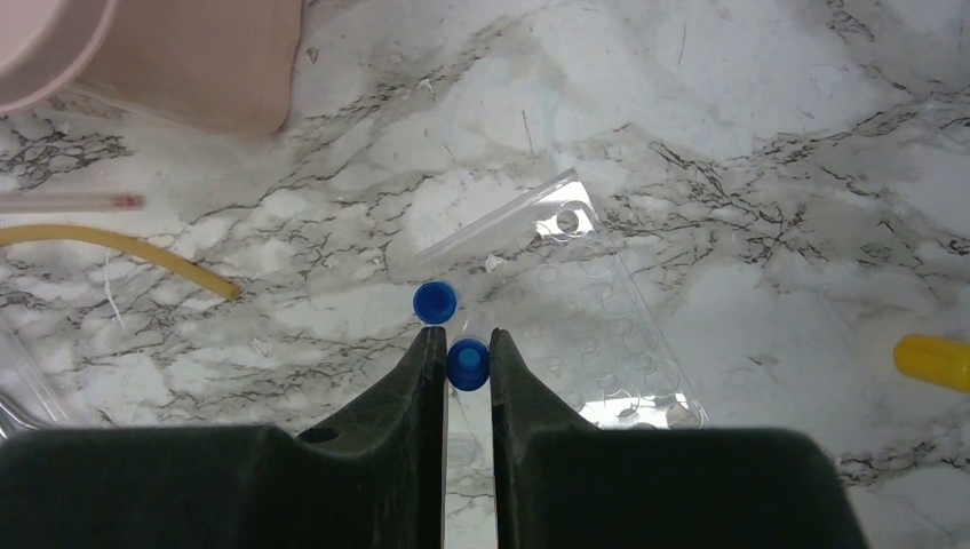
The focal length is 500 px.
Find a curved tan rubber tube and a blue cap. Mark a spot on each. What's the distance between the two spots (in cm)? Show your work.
Curved tan rubber tube: at (29, 233), depth ≈ 24.8 cm
Blue cap: at (436, 296), depth ≈ 15.2 cm
Offset in the image plane ≈ 21.8 cm
Depth offset = 24.8 − 15.2 = 9.6 cm
Straight-line distance = √(offset in the image plane² + depth offset²) = √(21.8² + 9.6²) = 23.8 cm
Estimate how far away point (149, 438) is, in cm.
3.4
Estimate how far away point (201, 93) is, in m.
0.166
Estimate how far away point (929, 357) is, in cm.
21.6
